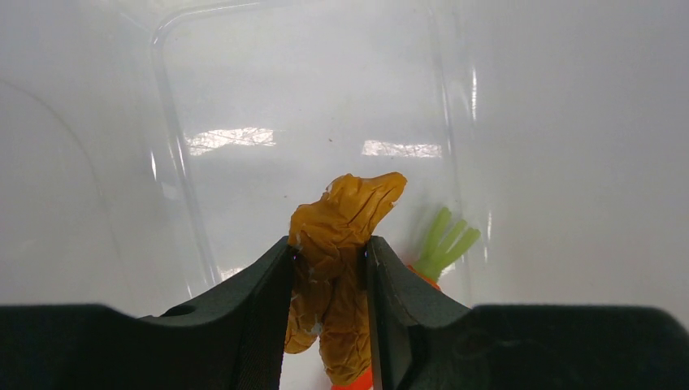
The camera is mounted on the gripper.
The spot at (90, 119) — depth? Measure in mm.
230 mm
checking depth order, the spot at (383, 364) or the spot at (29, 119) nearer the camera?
the spot at (383, 364)
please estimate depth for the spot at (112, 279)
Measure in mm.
248 mm
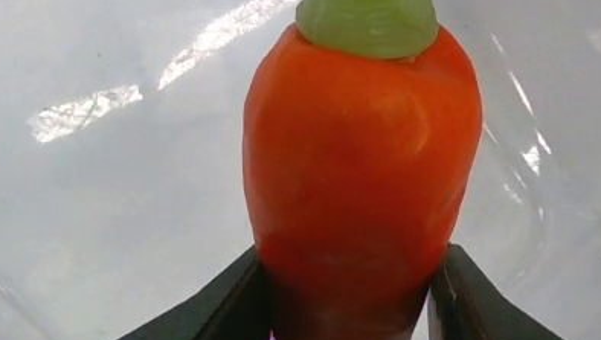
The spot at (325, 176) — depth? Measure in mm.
104 mm
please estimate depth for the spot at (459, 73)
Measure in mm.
104 mm
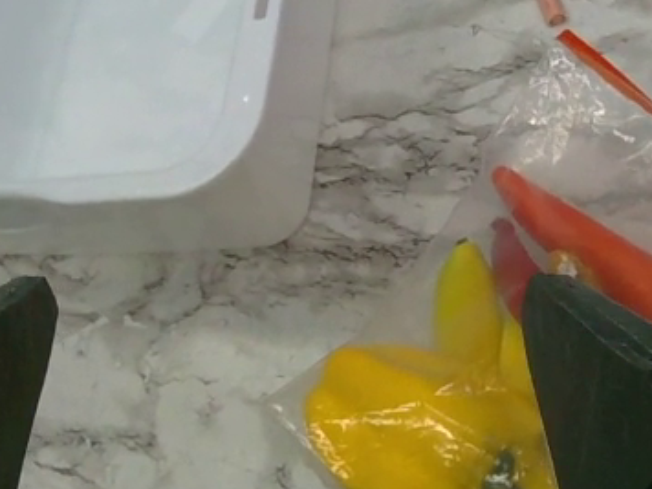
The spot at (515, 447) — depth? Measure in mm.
307 mm
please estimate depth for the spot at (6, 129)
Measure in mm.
585 mm
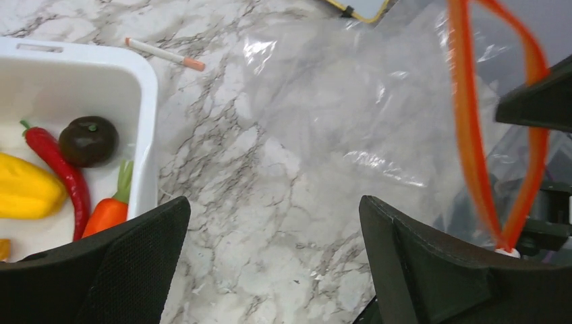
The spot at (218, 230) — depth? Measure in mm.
396 mm
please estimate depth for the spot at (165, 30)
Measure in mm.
467 mm
